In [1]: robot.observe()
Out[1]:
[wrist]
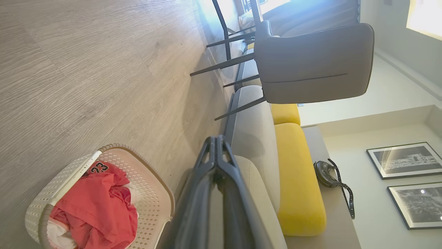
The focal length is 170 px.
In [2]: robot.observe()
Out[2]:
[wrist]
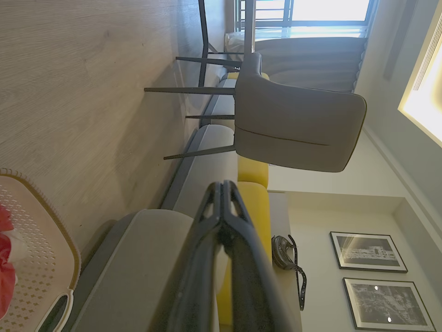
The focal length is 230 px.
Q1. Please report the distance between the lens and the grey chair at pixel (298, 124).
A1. roughly 95 cm

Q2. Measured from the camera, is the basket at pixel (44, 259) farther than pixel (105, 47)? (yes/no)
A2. no

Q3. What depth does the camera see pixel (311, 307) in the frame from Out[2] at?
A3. roughly 201 cm

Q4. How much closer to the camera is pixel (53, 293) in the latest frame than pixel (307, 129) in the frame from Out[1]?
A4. 192 cm

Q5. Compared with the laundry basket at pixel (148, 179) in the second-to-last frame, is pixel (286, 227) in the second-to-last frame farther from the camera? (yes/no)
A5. yes

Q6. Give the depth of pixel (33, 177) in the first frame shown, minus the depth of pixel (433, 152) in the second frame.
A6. -202 cm

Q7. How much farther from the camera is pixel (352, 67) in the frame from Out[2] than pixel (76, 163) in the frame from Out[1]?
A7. 304 cm

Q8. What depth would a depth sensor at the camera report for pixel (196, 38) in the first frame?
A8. roughly 127 cm

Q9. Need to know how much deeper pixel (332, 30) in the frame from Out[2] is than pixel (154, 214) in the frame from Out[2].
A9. roughly 259 cm

